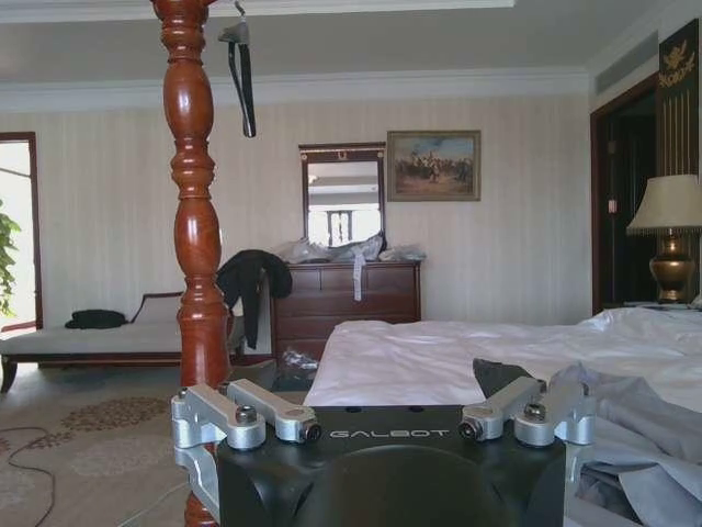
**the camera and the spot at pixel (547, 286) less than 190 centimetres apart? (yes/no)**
No.

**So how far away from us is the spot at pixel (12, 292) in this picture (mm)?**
4900 millimetres.

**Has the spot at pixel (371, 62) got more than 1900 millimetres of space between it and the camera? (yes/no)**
Yes.

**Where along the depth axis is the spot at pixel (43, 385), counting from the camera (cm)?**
325.2 centimetres.

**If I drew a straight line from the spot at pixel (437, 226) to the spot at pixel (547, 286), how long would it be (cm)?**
111.4 centimetres.

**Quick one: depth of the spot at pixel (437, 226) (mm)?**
3816 millimetres.

